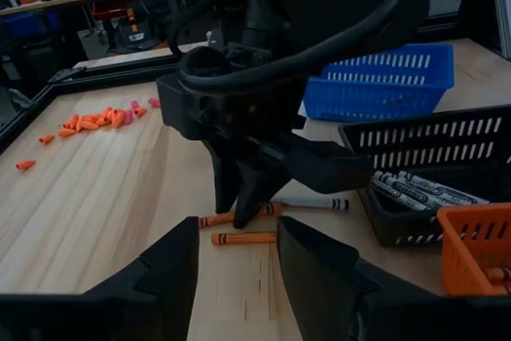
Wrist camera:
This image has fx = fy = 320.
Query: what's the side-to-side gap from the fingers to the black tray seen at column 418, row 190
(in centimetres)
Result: Right 16 cm.
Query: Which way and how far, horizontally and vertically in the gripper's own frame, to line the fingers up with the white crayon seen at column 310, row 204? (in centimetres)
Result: Right 8 cm, then down 6 cm.
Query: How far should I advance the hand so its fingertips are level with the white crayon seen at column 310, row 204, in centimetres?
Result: 16 cm.
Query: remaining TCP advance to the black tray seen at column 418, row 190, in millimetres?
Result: 149 mm.
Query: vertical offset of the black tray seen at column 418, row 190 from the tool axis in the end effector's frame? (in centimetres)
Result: Down 4 cm.
